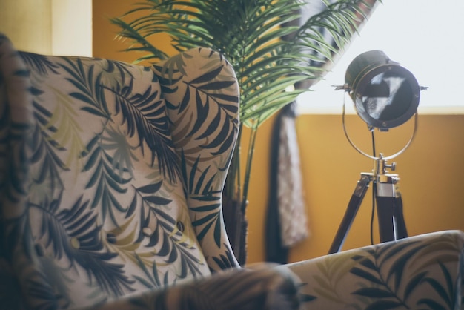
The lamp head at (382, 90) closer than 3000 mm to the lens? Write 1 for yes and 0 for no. 1
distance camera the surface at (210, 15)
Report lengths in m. It's 2.561 m away.
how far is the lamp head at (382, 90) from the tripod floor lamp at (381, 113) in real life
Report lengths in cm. I'd say 7.1 cm.
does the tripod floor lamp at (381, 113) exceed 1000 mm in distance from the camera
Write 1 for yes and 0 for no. 1
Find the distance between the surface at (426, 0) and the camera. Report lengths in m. 3.128 m from the camera.
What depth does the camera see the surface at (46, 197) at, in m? Maybe 1.693 m.
